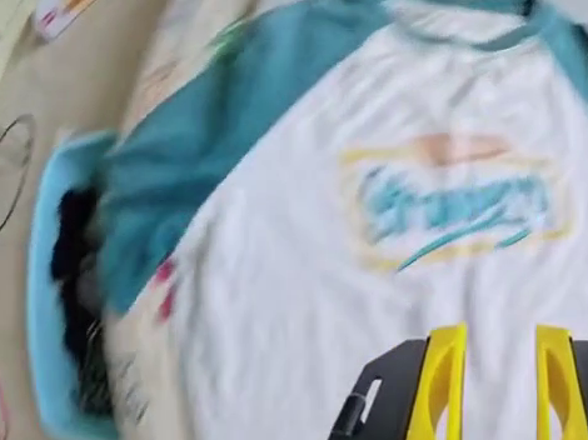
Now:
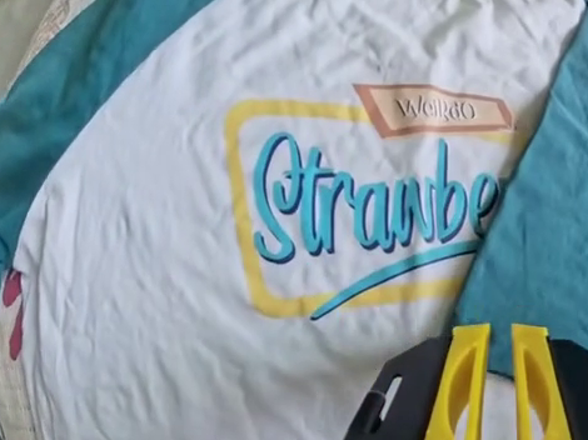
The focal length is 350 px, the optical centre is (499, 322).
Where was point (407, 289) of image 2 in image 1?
[451, 251]
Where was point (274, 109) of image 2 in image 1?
[370, 154]
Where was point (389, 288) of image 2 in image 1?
[441, 250]
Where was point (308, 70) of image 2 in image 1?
[386, 129]
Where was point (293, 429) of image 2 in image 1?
[390, 333]
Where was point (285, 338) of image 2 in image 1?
[386, 279]
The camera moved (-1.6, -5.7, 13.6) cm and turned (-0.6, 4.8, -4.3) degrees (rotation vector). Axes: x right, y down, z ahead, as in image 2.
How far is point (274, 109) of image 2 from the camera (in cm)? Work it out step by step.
Match in image 1: (370, 154)
Lens distortion: too large to triangulate
Depth ≈ 13.7 cm
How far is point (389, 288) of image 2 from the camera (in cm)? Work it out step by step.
Match in image 1: (441, 250)
Lens distortion: small
Corrected for the turn = (441, 250) rotated by (0.6, -4.8, 4.3) degrees = (416, 240)
Parallax in y = 240 - 288 = -48 px
Pixels from centre = 240 - 322 = -82 px
Depth = (focal length × move down - pixels from centre × move ahead) / parallax = (350 × (-5.7) - (-82) × 13.6) / (-48) = (-1995 - (-1115.2)) / (-48) = -879.8 / (-48) = 18.3 cm
